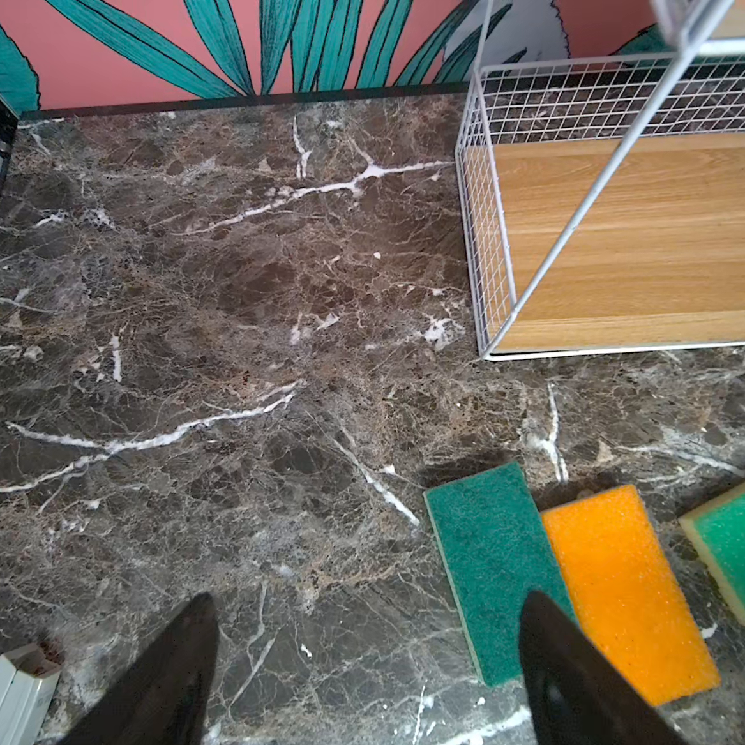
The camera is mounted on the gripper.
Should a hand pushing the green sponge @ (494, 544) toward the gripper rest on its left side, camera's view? no
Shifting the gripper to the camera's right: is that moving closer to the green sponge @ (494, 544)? yes
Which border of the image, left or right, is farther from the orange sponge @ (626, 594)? left
